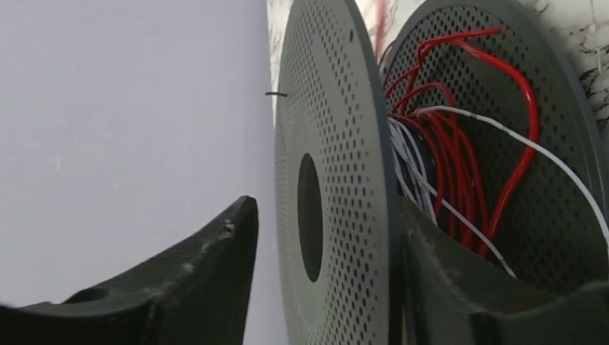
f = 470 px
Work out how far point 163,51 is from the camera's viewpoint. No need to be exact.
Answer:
~25 inches
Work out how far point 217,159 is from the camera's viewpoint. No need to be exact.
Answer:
~25 inches
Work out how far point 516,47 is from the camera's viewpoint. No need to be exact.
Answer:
~6 inches
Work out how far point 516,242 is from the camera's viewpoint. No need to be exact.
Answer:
~6 inches
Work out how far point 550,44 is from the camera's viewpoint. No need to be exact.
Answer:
~6 inches
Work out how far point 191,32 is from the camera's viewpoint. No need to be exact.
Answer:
~26 inches
